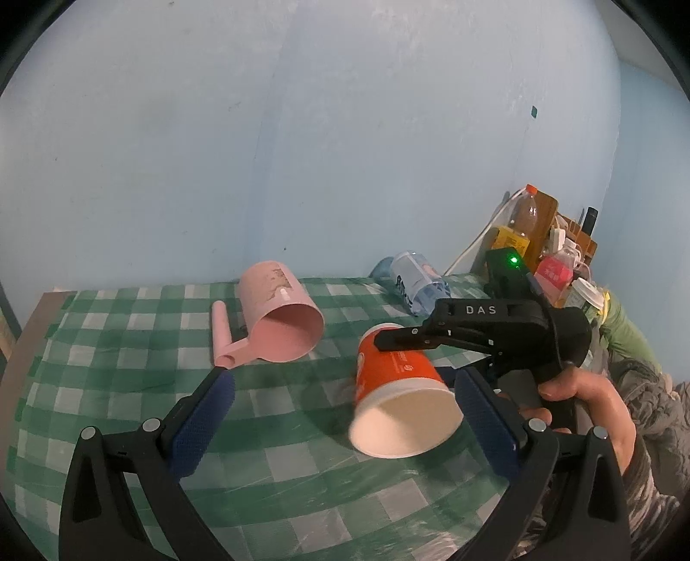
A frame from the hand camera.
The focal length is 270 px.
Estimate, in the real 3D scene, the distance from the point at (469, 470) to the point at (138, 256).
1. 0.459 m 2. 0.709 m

1.

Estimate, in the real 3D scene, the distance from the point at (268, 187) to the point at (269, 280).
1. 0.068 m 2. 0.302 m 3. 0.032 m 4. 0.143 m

4.

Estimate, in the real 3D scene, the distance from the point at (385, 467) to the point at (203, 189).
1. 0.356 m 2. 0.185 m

1.

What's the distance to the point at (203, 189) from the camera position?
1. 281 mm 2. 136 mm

1.

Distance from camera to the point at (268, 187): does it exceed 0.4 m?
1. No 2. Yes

1.

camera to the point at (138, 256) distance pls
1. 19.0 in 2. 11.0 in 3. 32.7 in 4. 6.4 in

2.

